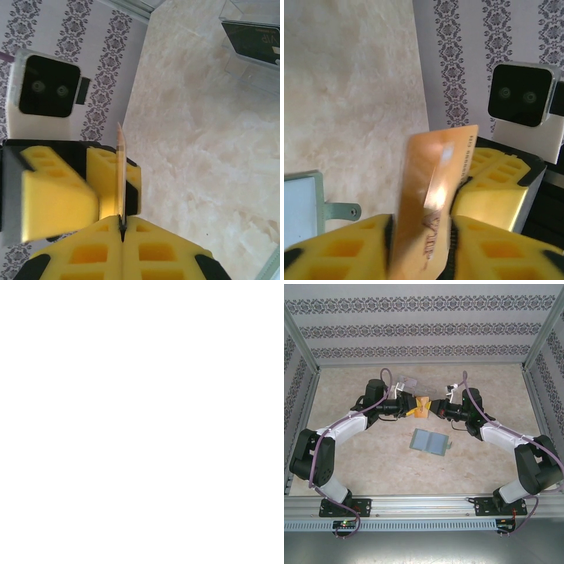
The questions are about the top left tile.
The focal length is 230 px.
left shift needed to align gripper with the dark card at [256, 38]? no
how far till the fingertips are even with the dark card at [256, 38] 7.0 inches
